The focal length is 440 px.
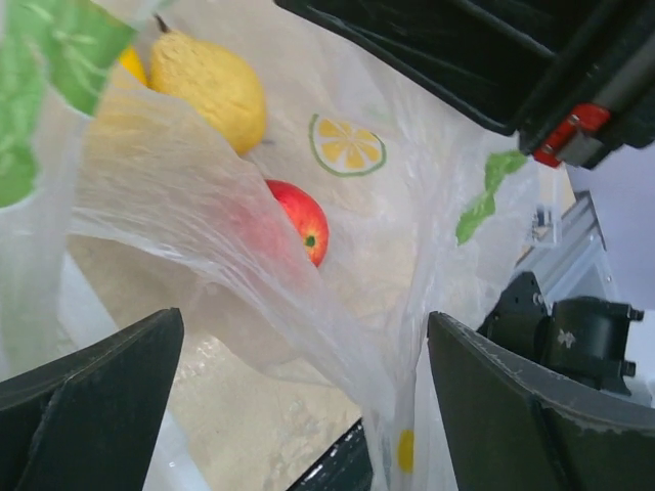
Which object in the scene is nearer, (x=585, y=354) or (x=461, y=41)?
(x=461, y=41)

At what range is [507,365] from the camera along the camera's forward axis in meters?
0.096

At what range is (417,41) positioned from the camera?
11.9 cm

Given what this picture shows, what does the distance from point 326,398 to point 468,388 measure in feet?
0.957

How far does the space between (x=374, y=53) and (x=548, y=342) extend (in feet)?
1.262

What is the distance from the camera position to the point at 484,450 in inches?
3.81

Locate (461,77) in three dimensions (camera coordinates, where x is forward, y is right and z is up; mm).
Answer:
(118, 36, 45)

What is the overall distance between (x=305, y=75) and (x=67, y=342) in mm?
288

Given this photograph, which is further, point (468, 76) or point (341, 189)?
point (341, 189)

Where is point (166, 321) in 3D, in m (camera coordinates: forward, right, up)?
(0.134, -0.049, -0.023)

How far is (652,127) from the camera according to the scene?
0.314ft

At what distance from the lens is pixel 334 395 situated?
0.385 m

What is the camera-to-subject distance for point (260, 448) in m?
0.343

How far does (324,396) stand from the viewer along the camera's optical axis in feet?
1.245

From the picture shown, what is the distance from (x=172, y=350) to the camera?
13.8cm

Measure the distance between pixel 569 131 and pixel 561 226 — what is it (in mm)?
512

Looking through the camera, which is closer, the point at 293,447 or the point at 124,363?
the point at 124,363

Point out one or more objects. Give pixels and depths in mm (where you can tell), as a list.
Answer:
- red apple (302, 219)
- yellowish pear (212, 84): 270 mm
